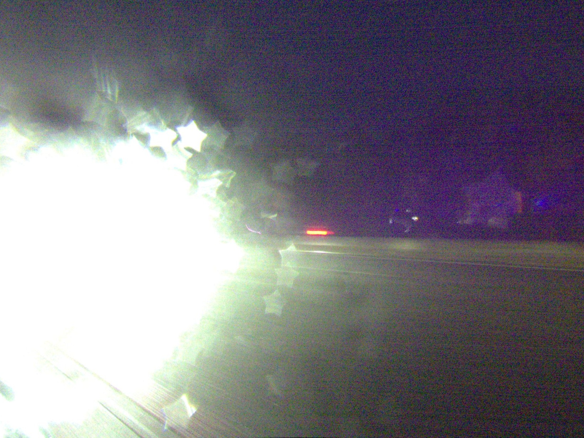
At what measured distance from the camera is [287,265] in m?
12.9

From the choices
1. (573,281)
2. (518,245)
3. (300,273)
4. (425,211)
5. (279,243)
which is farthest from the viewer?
(425,211)

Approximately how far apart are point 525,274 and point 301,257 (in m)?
8.52

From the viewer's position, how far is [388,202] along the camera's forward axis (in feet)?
242

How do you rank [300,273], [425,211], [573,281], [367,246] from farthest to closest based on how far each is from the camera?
[425,211]
[367,246]
[300,273]
[573,281]

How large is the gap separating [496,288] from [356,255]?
27.5 feet

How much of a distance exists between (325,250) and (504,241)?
7.61 m

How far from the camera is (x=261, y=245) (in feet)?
67.1

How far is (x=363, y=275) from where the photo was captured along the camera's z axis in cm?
994

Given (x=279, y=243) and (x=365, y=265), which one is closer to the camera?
(x=365, y=265)

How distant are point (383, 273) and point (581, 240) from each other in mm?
6215

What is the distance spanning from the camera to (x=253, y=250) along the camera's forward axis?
2059cm

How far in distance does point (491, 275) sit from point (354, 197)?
5427 centimetres

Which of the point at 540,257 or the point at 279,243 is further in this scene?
the point at 279,243

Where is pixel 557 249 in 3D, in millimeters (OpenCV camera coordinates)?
(8343, 924, 11182)

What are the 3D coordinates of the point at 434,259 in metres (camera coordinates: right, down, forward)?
(5.40, 1.50, 13.63)

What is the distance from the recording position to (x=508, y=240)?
1463 cm

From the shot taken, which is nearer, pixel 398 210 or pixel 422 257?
pixel 422 257

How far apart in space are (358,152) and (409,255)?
51.2 meters

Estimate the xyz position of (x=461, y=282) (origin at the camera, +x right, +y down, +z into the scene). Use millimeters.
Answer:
(4003, 1456, 8477)

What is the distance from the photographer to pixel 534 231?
38.1 feet

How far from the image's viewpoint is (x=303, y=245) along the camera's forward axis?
1843 cm

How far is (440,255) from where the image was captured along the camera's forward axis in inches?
536
